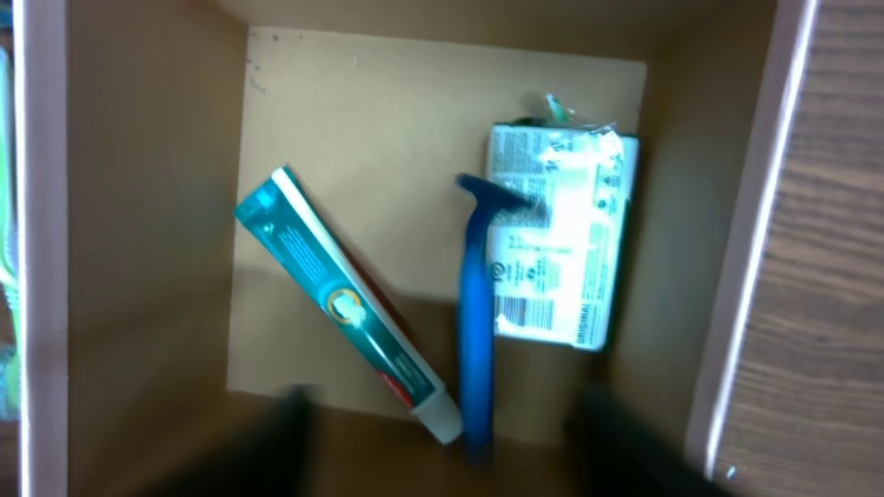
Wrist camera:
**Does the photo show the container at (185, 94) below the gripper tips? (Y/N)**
N

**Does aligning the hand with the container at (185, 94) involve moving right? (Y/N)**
N

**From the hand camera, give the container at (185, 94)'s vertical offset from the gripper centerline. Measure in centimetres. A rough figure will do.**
5 centimetres up

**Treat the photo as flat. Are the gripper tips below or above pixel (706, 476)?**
above

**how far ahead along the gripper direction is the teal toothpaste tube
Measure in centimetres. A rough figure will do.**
12 centimetres

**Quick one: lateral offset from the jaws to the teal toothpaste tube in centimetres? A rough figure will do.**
7 centimetres to the left

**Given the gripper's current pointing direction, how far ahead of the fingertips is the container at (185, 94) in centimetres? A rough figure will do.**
10 centimetres

